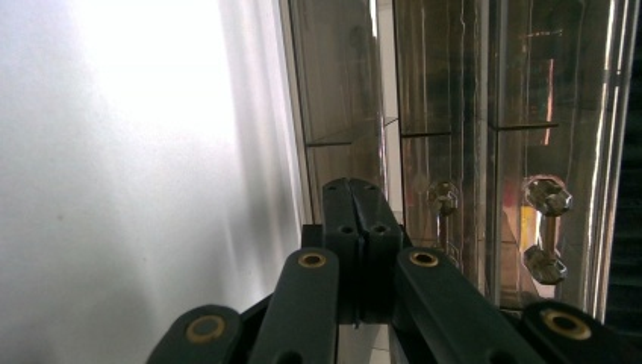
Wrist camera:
Less than 30 cm from the camera: is that where point (374, 129) is?
=> Yes.
Given point (173, 49) and point (409, 103), return the one farther from the camera.
=> Point (409, 103).
How far is point (606, 72) away from point (409, 103)?
=> About 6.1 cm.
Is point (285, 56) at less than 20 cm from the camera?
=> Yes.
Point (529, 78) is how far from the camera?
=> About 11.0 cm.
Find the real distance, not the image one, between point (173, 49) and point (582, 116).
=> About 12.4 cm.
Say the depth of point (606, 72).
=> About 10.4 cm.
Could you estimate how far point (582, 116) is from the camera?
=> About 10.7 cm.
